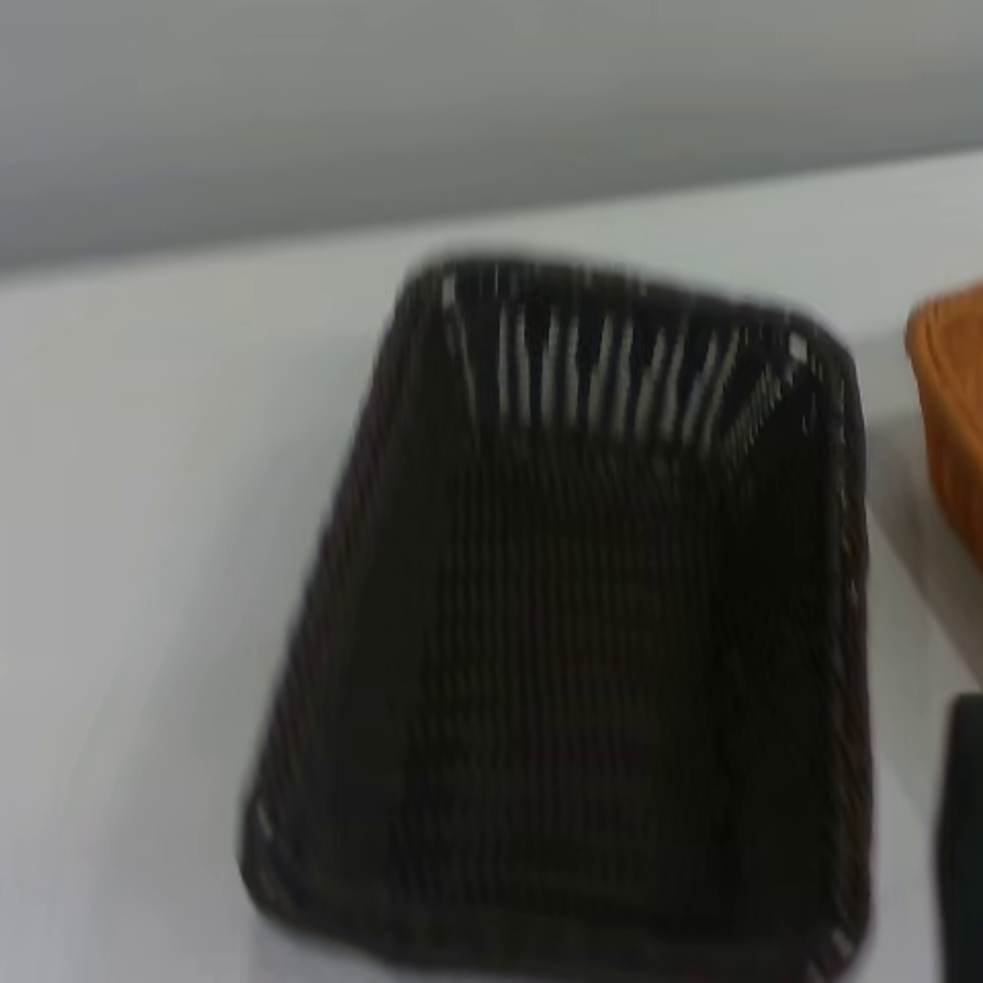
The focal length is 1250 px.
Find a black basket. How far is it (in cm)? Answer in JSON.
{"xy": [568, 748], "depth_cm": 52.4}
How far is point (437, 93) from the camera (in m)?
0.73
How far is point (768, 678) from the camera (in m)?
0.52
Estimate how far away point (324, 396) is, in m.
0.64
